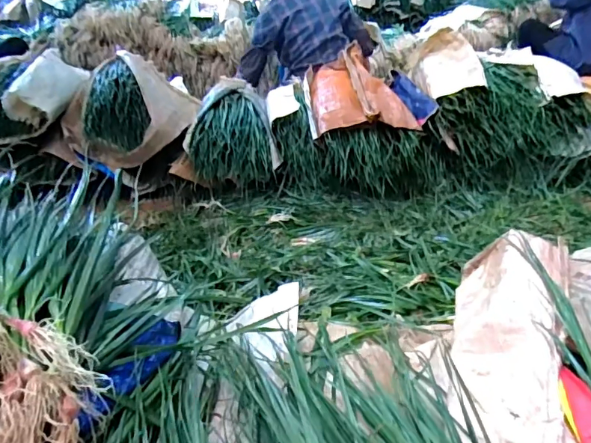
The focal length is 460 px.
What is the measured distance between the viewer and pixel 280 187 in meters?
1.70

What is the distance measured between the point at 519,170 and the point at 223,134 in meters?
1.10

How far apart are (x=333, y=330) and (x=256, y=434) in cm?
36.5

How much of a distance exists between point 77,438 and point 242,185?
129.2 centimetres

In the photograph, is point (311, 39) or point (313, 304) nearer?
point (313, 304)

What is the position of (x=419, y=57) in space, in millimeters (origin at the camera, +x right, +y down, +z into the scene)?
(542, -719, 1994)

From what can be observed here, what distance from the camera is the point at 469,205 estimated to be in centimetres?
162.7

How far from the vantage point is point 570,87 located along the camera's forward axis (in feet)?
5.57

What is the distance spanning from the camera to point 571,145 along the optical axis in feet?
5.76

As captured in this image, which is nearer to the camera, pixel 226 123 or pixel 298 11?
pixel 226 123

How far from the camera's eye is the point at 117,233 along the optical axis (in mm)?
758

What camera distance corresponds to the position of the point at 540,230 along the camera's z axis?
1488mm

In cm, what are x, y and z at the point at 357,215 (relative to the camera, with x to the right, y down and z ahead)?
(21.4, -1.9, 156.0)

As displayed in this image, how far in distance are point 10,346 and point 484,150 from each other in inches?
63.50

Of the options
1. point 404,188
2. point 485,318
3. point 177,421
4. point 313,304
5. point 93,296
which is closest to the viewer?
point 177,421

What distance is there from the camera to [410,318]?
1015mm

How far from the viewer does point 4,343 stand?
0.42m

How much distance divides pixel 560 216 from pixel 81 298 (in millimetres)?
1508

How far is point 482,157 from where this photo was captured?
1675 millimetres

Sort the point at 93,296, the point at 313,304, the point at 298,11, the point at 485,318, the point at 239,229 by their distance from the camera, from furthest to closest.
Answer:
1. the point at 298,11
2. the point at 239,229
3. the point at 313,304
4. the point at 485,318
5. the point at 93,296

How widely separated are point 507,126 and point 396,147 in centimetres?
41.0

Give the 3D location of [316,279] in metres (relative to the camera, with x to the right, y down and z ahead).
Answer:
(0.053, 0.144, 1.133)

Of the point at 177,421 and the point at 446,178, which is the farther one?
the point at 446,178
